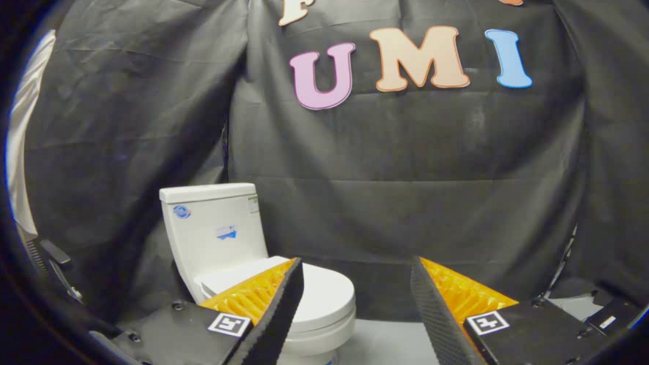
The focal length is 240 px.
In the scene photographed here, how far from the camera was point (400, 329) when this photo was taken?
0.743 meters

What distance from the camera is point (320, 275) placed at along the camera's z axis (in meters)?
0.628

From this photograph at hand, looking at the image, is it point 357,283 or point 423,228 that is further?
point 357,283

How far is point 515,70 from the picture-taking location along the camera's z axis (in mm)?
567

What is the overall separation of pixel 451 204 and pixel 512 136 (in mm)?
364

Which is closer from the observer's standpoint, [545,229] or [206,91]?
[545,229]

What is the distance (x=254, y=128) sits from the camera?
99.9cm

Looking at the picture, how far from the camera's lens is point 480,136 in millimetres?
671

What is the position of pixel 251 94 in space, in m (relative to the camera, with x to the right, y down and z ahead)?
(-0.351, -0.451, 0.997)

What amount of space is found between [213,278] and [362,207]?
1.928 feet

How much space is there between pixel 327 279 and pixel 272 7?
141.3cm

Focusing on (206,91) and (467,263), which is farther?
(206,91)

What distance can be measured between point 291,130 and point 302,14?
0.645m

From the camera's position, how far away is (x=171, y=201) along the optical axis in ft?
1.971

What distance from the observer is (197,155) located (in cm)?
91.7

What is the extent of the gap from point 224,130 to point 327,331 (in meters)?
0.995

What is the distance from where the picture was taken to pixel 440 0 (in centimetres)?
60.9

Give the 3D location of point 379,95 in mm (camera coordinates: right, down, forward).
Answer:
(188, -352, 780)

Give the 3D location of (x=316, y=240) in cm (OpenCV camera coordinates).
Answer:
(-3.6, 26.9, 94.6)

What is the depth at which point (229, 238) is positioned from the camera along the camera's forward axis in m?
0.771

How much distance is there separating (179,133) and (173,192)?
350 mm
